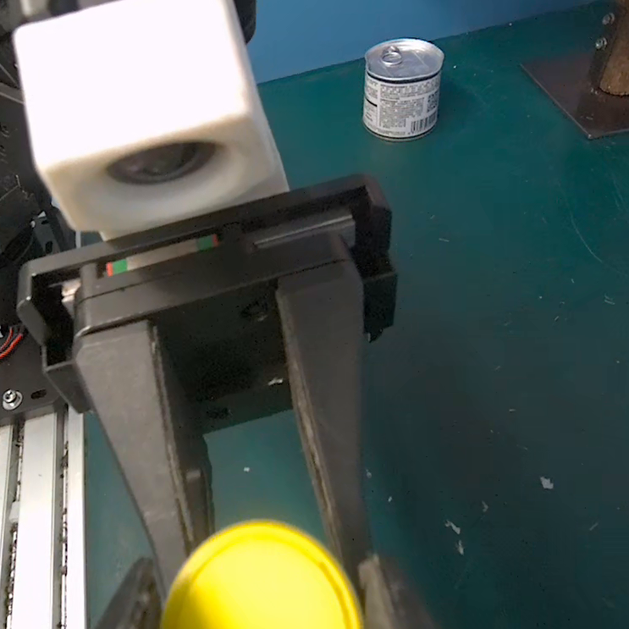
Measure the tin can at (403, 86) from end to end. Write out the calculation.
Actual span ≈ 9.6 cm
Edge pixels: (401, 140), (405, 38)
Apparent span = sqrt((405 - 401)^2 + (140 - 38)^2) = 102 px
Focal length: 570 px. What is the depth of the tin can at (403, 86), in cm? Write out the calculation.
Depth = focal length * actual span / apparent span = 570 * 9.6 / 102 = 53.6 cm
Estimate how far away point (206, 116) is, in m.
0.080
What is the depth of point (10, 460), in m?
0.381
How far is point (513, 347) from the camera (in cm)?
39.2
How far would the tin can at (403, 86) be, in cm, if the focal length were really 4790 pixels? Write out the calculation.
Depth = focal length * actual span / apparent span = 4790 * 9.6 / 102 = 450.8 cm
